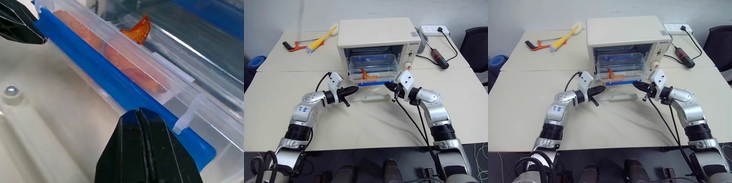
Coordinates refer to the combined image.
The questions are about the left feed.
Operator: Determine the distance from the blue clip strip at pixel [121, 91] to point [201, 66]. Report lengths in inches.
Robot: Just about 5.4in.
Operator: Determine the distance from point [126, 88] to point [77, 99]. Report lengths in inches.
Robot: Just about 3.9in.
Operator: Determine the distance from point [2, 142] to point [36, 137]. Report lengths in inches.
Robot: Just about 1.0in.
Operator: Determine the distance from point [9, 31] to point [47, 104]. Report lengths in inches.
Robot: Just about 2.8in.
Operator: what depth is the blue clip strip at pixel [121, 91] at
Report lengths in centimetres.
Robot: About 12.4cm.
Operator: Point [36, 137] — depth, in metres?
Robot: The camera is 0.171m from point [36, 137].
